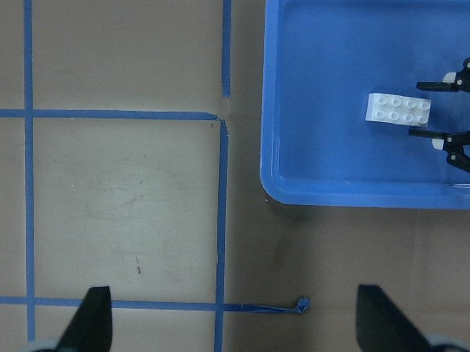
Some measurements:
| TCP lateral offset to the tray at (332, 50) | 14 cm right |
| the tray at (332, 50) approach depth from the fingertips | 33 cm |
